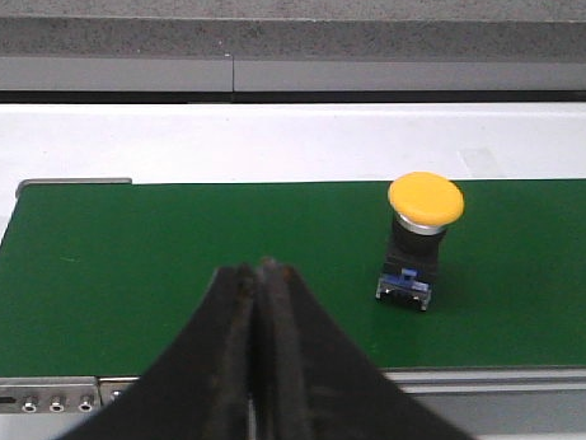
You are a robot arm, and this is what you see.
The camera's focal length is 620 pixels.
How far is the surface at (x=388, y=101) from where the picture was taken in centimeters? A rough figure will do. Number only.
66
In this photo, does the surface at (x=162, y=274) lie less than 50cm from the point the shot was taken from? Return a boolean.
True
Between the surface at (x=179, y=204) and the surface at (x=426, y=134), how much farther out is the latter in centimeters? A rough figure will do. Number only.
19
Estimate the camera's range to the surface at (x=549, y=387). Report lengths in centimeters. A rough figure will do. Number only.
36
Say the depth of the surface at (x=197, y=54). Report lengths in centimeters. A rough figure will do. Number only.
58
What's the camera depth reading for the surface at (x=220, y=48) in centimeters? A rough figure will do. Number only.
58
